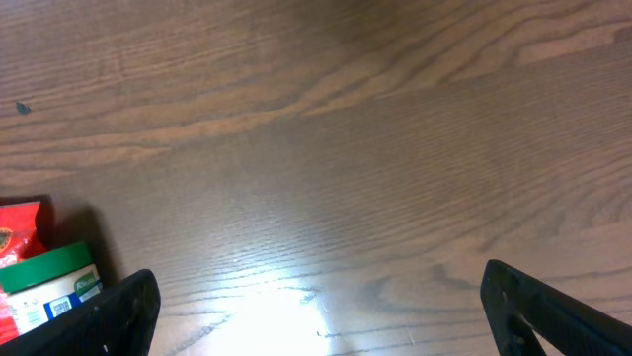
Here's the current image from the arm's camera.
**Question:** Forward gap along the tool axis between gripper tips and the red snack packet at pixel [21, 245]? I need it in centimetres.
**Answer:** 17.6 cm

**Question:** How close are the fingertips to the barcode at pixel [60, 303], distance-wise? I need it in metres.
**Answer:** 0.293 m

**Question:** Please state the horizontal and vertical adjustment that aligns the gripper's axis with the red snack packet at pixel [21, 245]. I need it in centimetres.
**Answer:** left by 28.2 cm, down by 11.6 cm

